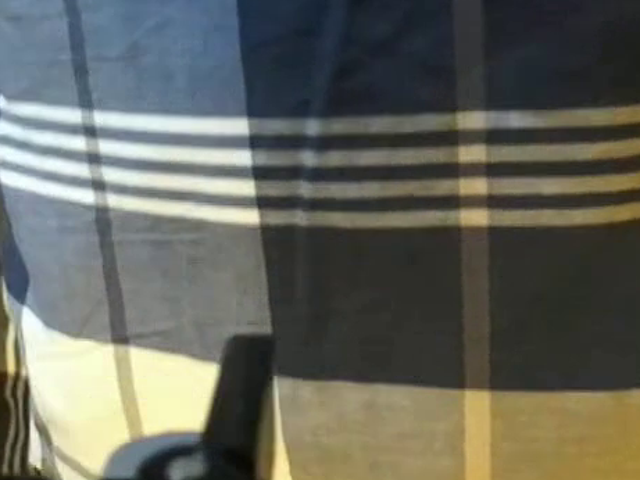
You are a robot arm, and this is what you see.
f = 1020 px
The distance from the camera to the plaid pillow at pixel <493, 289> is 33.4 cm.
From the plaid pillow at pixel <493, 289> to the surface at <163, 176> it is 12.3 cm.
A string stretched from the surface at <36, 104> to the surface at <446, 358> would measure 17.7 cm.
The photo places the surface at <532, 330> at a depth of 33.7 cm.
Seen from the camera, the surface at <18, 38> lies at a depth of 36.9 cm.
The surface at <446, 358> has a depth from the camera of 34.8 cm.
